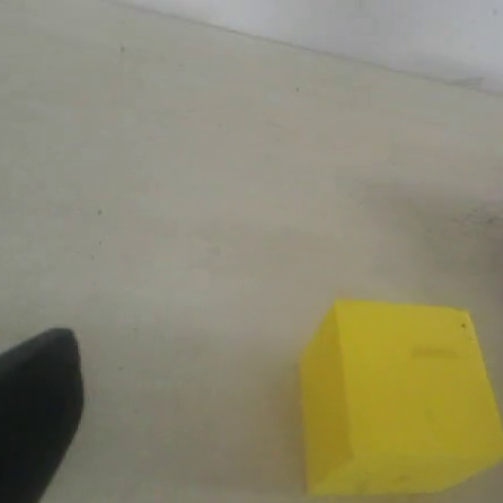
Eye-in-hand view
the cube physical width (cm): 8
